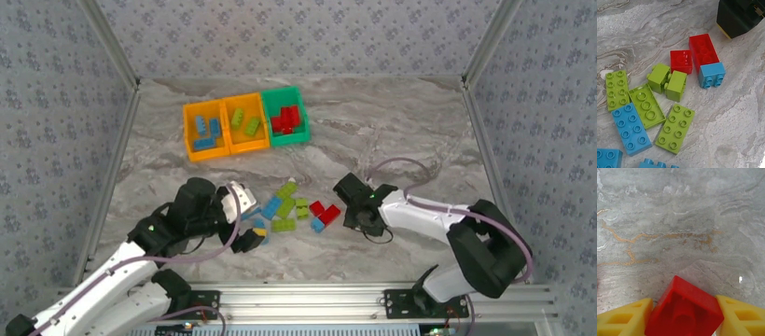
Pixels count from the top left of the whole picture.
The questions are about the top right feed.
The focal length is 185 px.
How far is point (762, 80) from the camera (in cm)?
28.4
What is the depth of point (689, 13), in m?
0.348
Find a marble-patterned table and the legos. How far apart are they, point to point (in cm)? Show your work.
Marble-patterned table: pixel (761, 85), depth ≈ 28.1 cm
Legos: pixel (631, 128), depth ≈ 23.7 cm
Offset across the image ≈ 19.8 cm
Depth offset = 28.1 − 23.7 = 4.4 cm
Distance = √(offset across the image² + depth offset²) = √(19.8² + 4.4²) = 20.3 cm
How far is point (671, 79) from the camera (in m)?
0.252
